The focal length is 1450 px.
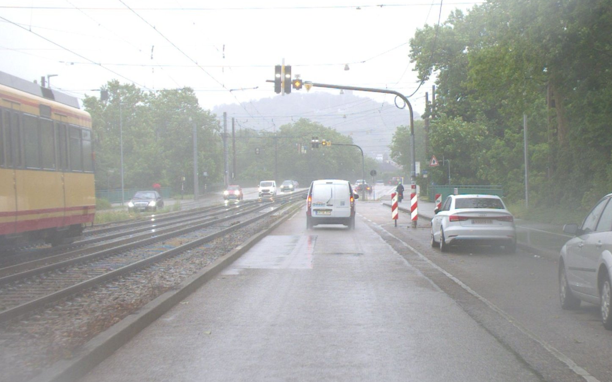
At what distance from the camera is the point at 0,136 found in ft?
86.6

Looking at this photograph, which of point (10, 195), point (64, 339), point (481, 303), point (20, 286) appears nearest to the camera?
point (64, 339)

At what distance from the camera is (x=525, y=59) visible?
51110 mm

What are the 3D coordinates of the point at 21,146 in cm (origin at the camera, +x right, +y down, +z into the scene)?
(-545, -84, 2799)

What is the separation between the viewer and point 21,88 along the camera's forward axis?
93.1 ft

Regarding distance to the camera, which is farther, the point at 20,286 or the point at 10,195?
the point at 10,195

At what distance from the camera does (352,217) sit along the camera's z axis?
51.2 m

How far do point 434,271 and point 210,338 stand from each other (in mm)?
12250

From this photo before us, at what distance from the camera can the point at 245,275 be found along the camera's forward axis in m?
24.5

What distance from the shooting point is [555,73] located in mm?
48204

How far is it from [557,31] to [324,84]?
1420 cm

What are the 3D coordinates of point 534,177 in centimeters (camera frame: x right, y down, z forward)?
(1144, -66, 7238)

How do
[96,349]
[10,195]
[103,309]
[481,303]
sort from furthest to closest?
[10,195], [481,303], [103,309], [96,349]

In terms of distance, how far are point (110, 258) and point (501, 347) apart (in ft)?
59.0

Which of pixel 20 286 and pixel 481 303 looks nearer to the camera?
pixel 481 303

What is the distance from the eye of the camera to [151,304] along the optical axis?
17.2 metres

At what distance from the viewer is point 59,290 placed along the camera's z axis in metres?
21.4

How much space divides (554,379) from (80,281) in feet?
42.7

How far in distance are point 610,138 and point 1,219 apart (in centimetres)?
2415

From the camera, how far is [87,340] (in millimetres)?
13232

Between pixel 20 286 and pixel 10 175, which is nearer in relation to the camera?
pixel 20 286

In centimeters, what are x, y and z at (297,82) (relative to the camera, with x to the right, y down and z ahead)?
(-36, -435, 5871)

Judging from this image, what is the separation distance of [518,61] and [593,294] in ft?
138
